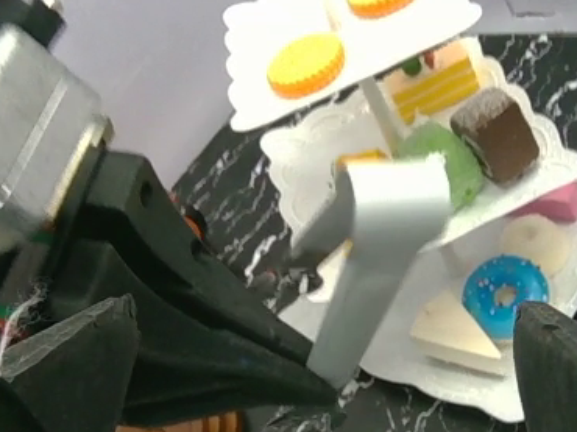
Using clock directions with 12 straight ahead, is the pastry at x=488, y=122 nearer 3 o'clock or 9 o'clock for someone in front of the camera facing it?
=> 9 o'clock
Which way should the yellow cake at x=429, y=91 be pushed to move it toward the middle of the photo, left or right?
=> left
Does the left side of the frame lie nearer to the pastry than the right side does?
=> no
